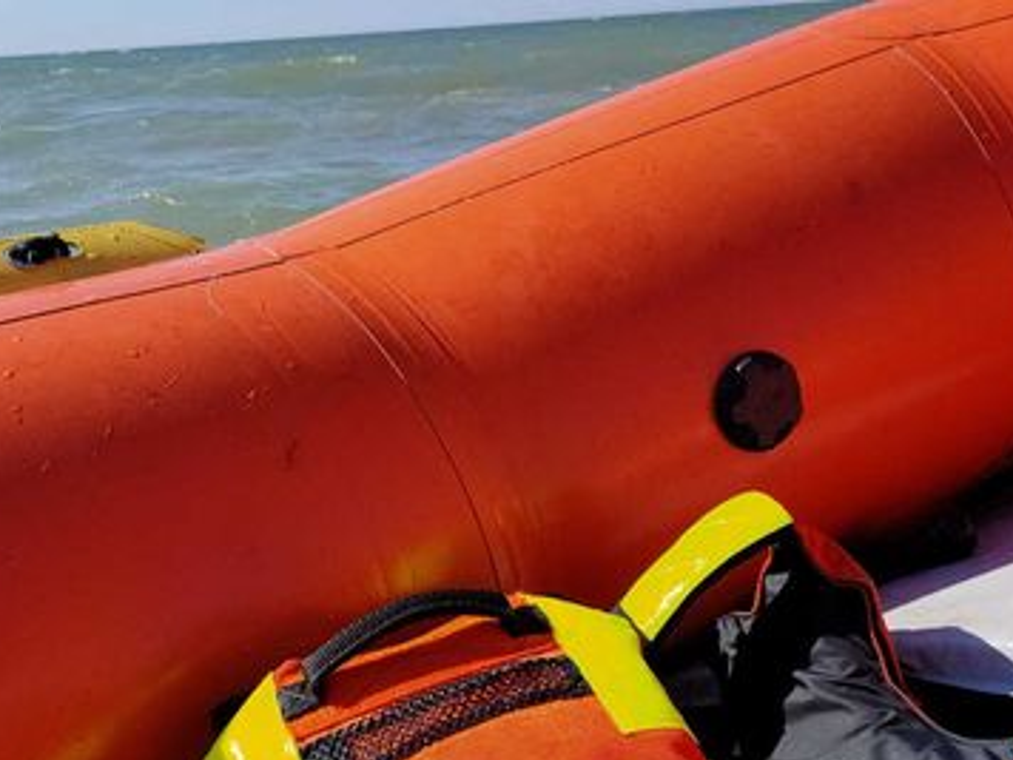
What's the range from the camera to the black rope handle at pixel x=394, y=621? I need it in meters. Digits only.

1.077

